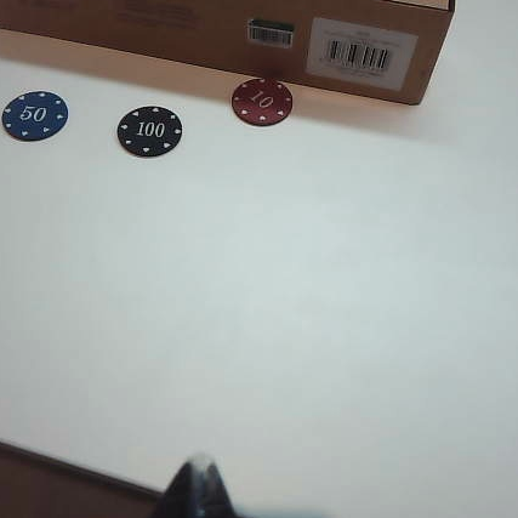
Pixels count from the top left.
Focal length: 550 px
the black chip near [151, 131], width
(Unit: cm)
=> 3.8
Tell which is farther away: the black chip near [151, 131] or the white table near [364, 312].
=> black chip
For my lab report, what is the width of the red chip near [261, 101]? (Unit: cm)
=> 3.7
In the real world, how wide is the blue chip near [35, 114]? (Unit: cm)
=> 3.9
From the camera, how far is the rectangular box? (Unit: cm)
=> 32.9
